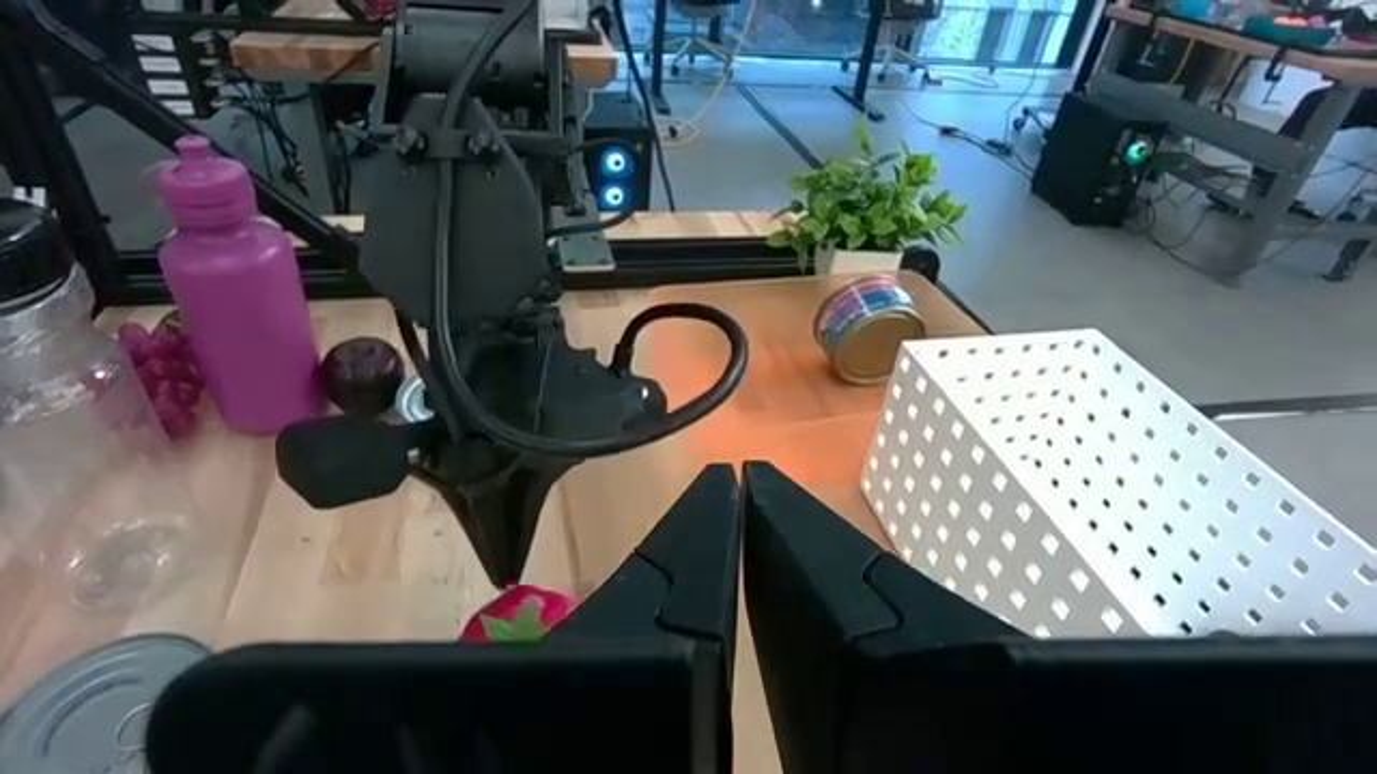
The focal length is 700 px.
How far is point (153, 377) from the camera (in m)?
0.464
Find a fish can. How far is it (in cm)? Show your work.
Location: (868, 321)
Edges: (826, 358), (910, 302)
Size in the image = √((910 − 826)² + (358 − 302)²) = 101 px
True size ≈ 7.9 cm
Depth = focal length × true size / size in the image = 700 × 7.9 / 101 = 54.8 cm
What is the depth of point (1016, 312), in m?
2.442
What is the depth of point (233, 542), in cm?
41.0
